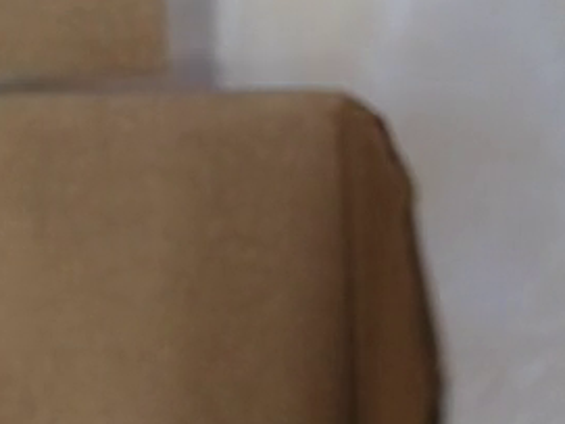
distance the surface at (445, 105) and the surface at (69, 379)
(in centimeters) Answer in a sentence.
Measured in 3D, the distance from the surface at (445, 105) to the surface at (69, 379) is 6.7 centimeters.
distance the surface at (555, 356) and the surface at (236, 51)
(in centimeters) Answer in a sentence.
Measured in 3D, the distance from the surface at (555, 356) to the surface at (236, 51) is 8.7 centimeters.
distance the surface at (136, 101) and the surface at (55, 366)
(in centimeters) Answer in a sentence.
Measured in 3D, the distance from the surface at (136, 101) to the surface at (55, 366) is 4.1 centimeters.
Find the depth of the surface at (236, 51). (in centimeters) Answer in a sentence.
The depth of the surface at (236, 51) is 14.2 centimeters.
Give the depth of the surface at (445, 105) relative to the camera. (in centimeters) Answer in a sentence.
Looking through the camera, the surface at (445, 105) is about 15.7 centimeters away.
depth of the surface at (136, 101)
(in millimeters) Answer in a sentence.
Seen from the camera, the surface at (136, 101) lies at a depth of 130 millimeters.
